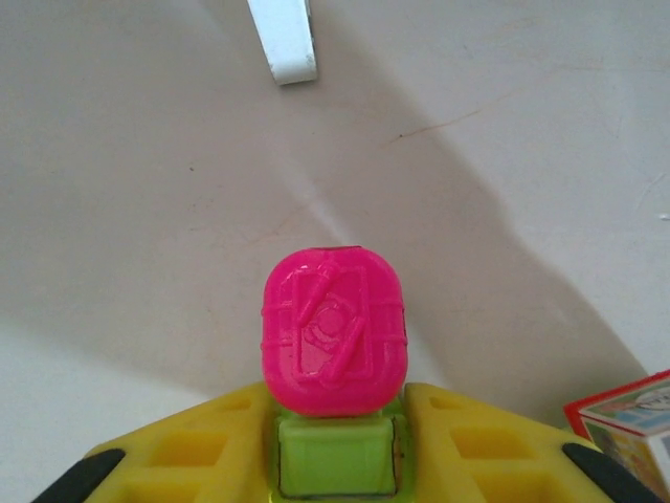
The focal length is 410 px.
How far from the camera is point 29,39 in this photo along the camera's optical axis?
0.12 meters

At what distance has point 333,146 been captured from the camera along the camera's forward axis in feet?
0.37

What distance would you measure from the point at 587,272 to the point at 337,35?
9.4 centimetres

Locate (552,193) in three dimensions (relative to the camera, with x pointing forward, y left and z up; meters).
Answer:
(0.105, -0.056, 0.015)

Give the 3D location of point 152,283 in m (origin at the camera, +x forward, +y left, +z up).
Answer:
(0.106, 0.047, -0.008)

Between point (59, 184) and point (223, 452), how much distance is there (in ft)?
0.30

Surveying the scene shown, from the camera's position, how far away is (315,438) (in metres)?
0.07

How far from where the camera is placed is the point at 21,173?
0.12m

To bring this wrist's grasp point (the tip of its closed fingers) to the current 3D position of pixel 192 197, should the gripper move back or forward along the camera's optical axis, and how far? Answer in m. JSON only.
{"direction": "forward", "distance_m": 0.017}

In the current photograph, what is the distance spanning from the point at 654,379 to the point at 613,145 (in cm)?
6.1

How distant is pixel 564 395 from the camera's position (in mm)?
95

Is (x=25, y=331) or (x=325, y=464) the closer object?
(x=325, y=464)

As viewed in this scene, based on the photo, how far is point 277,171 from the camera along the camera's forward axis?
0.11 m

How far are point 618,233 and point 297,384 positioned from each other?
8.8cm

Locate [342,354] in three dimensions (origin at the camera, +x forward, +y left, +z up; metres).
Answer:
(0.069, -0.001, -0.017)

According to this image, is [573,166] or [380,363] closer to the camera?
[380,363]

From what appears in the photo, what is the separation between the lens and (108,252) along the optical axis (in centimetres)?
10.9

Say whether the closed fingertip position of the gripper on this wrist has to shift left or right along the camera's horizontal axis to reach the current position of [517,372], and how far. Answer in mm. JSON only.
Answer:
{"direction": "right", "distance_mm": 41}

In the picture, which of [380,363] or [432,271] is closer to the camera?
[380,363]

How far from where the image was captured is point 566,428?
0.09 m

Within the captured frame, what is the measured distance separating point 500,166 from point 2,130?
0.464ft

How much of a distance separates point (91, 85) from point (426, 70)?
0.10m

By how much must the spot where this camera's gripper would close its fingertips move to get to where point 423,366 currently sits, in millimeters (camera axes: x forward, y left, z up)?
(4, -19, 7)

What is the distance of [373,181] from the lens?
10.9cm

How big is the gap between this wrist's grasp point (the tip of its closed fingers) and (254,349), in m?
0.03
